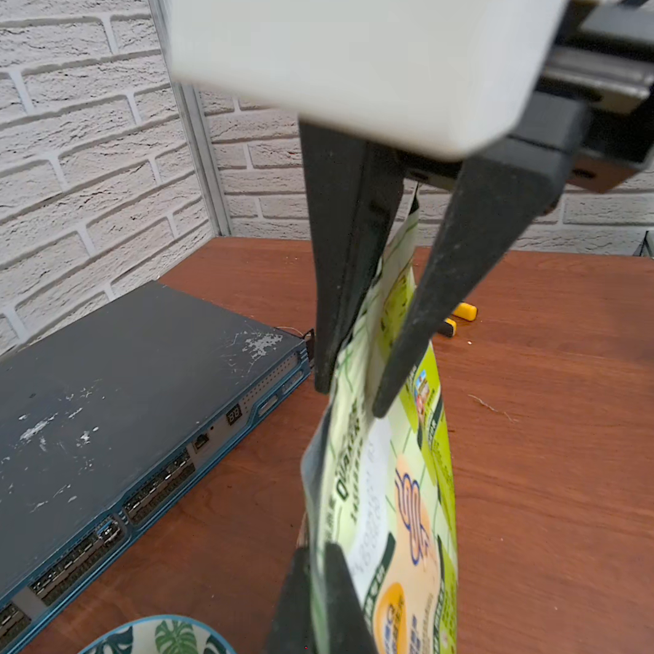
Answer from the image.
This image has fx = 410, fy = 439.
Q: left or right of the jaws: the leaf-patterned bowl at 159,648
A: Left
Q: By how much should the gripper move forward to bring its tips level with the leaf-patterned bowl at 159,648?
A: 6.2 cm
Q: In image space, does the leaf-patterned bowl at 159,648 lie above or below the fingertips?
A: Below
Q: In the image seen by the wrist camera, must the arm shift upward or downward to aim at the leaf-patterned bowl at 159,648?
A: Down
